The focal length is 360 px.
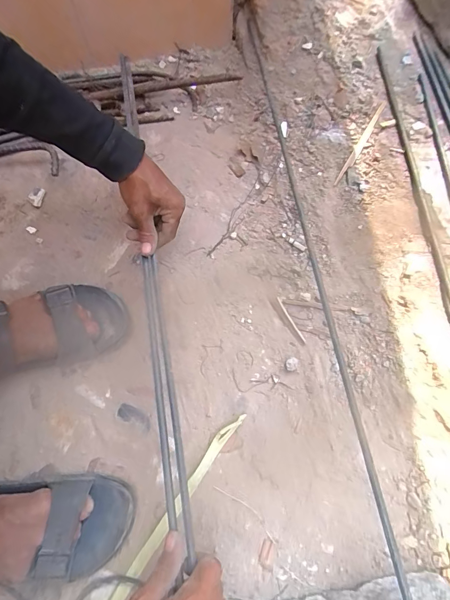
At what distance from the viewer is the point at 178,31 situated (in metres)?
0.745

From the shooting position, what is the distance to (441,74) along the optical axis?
61.0 cm

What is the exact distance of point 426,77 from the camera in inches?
23.62

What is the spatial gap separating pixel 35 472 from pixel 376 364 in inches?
18.53

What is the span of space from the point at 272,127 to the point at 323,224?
20.9 centimetres

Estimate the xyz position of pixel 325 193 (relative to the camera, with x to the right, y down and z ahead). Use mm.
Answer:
(161, -171, 572)

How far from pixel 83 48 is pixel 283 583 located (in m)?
0.875

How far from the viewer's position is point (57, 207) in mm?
589

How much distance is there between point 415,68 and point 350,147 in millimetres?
187

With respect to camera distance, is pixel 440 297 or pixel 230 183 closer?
pixel 440 297

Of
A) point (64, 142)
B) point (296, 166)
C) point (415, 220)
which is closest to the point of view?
point (64, 142)

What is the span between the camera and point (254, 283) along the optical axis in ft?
1.803

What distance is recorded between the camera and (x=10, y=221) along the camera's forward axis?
1.895ft

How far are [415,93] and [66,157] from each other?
59.9cm

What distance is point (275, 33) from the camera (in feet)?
2.066

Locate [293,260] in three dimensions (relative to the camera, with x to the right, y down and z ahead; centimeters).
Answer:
(10.7, -6.2, 55.8)

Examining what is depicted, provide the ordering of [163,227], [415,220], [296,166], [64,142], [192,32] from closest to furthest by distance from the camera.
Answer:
[64,142]
[163,227]
[415,220]
[296,166]
[192,32]

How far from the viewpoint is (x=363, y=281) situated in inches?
20.84

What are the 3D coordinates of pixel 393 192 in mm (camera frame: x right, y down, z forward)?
(260, -166, 548)

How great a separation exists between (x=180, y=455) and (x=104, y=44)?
68.8cm

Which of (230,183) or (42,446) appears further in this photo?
(230,183)

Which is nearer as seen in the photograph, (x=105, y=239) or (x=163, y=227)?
(x=163, y=227)

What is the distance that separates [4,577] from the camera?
37.5cm
